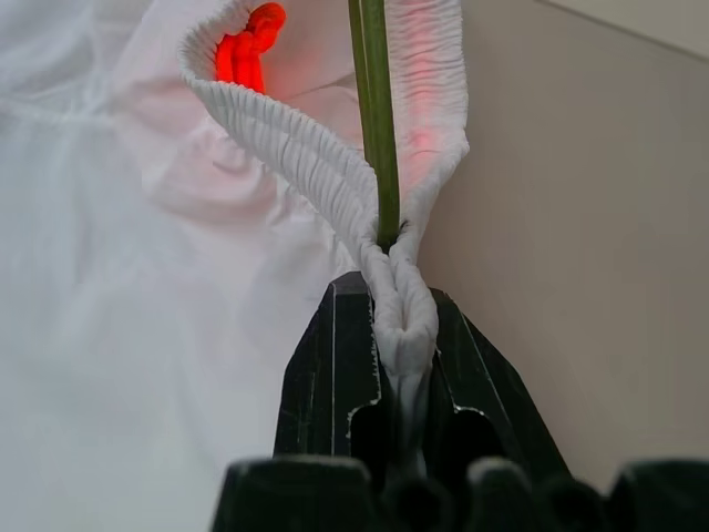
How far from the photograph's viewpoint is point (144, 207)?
0.21 m

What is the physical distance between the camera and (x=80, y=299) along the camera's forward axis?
19.3 cm

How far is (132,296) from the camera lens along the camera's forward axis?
0.644 ft

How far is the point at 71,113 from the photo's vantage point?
22.0 cm

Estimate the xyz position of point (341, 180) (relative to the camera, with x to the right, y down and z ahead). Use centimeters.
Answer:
(-0.1, -1.6, 8.5)

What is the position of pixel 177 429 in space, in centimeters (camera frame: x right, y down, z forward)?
(-7.0, 6.8, 17.8)

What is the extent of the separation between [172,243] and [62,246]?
49 mm

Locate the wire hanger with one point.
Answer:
[376,111]

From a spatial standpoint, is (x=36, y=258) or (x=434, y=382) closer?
(x=434, y=382)

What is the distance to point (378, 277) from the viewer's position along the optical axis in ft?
0.23

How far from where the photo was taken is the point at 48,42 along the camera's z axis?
22.7 centimetres

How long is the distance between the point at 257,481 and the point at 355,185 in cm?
5.3

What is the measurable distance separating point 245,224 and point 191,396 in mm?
76

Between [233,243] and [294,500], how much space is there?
15.7 centimetres

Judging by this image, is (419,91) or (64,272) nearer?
(419,91)

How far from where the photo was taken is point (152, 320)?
19.3 cm

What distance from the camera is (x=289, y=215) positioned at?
0.598 ft

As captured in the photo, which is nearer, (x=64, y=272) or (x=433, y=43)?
(x=433, y=43)
